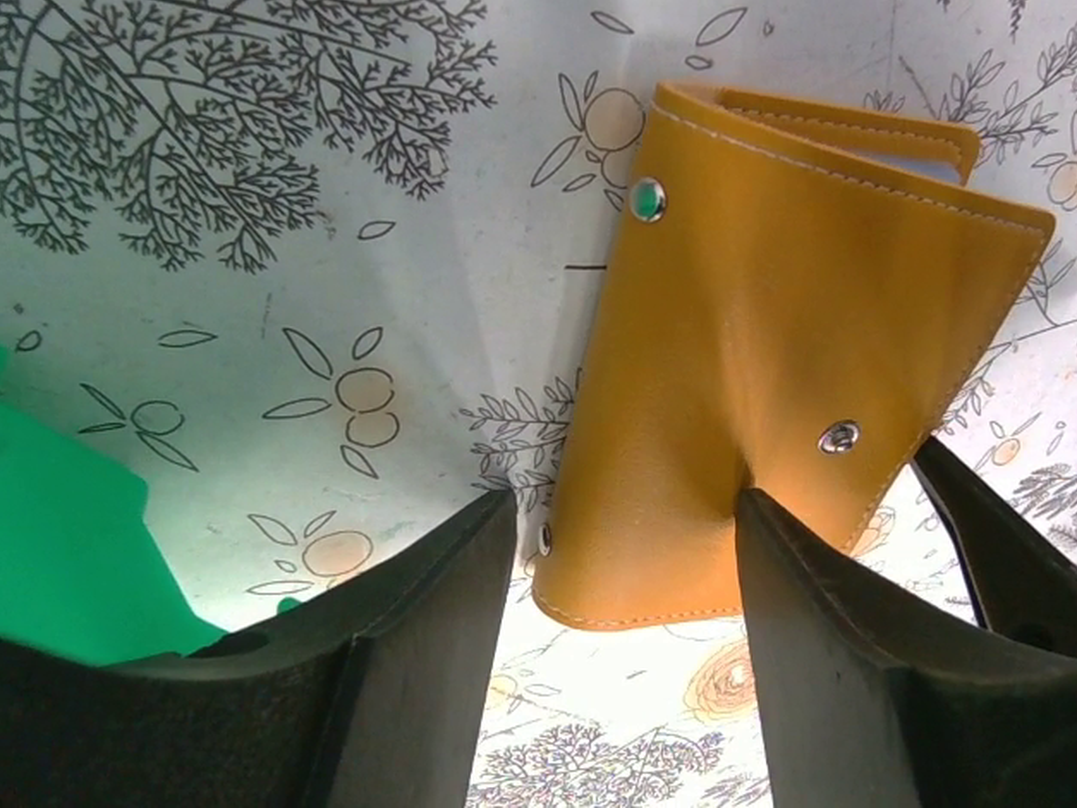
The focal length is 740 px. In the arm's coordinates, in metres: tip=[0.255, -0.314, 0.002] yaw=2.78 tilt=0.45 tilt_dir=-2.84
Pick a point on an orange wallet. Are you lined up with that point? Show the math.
Orange wallet: pixel (818, 274)
Going straight down, the gripper lands at: (621, 496)
Offset right in the image ≈ 0.029 m
Offset up in the image ≈ 0.050 m
Image right, in the arm's axes = (cos(yaw), sin(yaw)) = (cos(2.78), sin(2.78)) = (-0.935, 0.354)
Image up, in the arm's axes = (-sin(yaw), cos(yaw)) = (-0.354, -0.935)
Move = offset right · image right + offset up · image up = 0.029 · (-0.935, 0.354) + 0.050 · (-0.354, -0.935) = (-0.045, -0.036) m
New position = tip + move = (0.255, -0.314) + (-0.045, -0.036) = (0.210, -0.350) m
Distance to move = √((-0.045)² + (-0.036)²) = 0.058 m
Lined up (within 0.02 m)? 0.058 ≥ 0.02, so no
